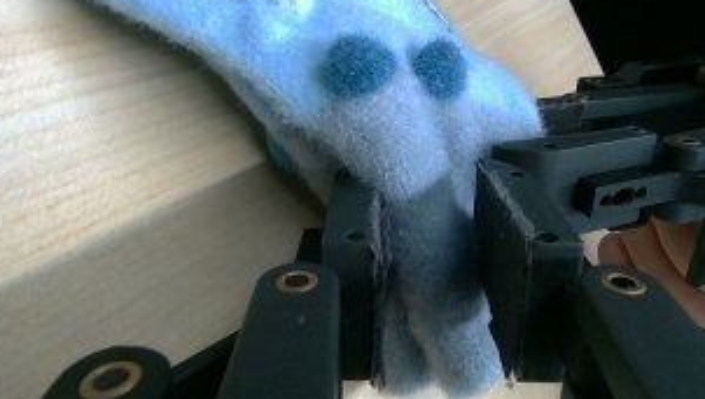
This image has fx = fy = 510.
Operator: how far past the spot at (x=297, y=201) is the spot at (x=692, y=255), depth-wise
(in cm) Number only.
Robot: 3.9
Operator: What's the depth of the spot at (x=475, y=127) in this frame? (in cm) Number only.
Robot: 10.3
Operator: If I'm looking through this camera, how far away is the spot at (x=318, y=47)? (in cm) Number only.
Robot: 8.8
